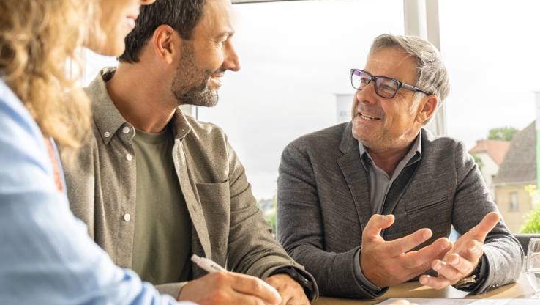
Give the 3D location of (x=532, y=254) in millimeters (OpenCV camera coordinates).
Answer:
(569, 222, 1342)

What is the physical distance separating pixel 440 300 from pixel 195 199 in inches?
27.9

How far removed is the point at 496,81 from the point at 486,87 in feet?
0.23

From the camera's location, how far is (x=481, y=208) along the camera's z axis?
191cm

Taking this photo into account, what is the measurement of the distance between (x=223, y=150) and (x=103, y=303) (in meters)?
1.29

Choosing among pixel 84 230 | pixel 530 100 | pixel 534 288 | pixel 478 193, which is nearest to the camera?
pixel 84 230

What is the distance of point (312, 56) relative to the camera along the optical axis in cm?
383

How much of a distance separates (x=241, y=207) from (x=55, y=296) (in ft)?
4.14

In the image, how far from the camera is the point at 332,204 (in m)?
2.01

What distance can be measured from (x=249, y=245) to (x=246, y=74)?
2283 millimetres

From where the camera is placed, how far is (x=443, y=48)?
3678mm

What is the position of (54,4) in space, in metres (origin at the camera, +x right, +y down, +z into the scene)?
(-0.25, -0.17, 0.74)

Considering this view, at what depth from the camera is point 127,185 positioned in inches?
63.4

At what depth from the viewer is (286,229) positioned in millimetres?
1924

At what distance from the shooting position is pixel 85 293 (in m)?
0.59

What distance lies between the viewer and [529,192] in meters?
3.60

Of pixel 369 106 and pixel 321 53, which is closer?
pixel 369 106

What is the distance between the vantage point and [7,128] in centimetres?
61

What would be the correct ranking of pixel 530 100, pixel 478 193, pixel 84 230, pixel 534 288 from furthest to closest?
1. pixel 530 100
2. pixel 478 193
3. pixel 534 288
4. pixel 84 230

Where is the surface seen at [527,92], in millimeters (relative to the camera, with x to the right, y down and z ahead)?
(1524, -351, 3618)

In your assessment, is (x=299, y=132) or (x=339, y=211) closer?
(x=339, y=211)

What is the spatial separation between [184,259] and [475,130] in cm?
243

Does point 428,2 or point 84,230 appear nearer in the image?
point 84,230
